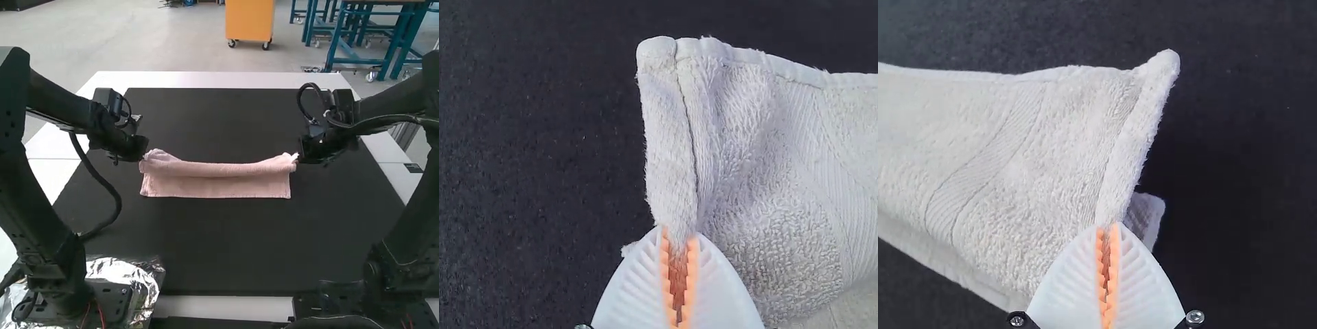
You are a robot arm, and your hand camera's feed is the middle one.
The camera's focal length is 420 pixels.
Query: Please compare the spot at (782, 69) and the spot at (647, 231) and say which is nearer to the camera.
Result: The spot at (782, 69).
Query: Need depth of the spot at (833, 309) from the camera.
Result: 14.0 centimetres.
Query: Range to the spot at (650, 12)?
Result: 20.5 centimetres.
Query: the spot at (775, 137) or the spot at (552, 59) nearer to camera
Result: The spot at (775, 137).
